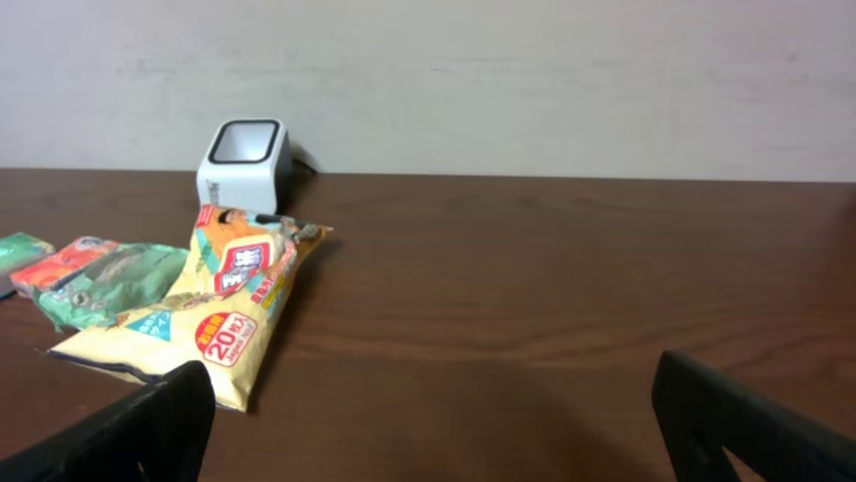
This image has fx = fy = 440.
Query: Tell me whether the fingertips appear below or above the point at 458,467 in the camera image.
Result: In the camera image, the fingertips are above the point at 458,467.
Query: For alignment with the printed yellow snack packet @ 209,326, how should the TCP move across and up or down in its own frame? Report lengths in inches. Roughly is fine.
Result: Shift 6 inches left and 4 inches down.
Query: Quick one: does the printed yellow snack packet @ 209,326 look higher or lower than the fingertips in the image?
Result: The printed yellow snack packet @ 209,326 is higher in the image.
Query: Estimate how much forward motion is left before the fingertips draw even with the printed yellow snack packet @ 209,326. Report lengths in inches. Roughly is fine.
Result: 7 inches.
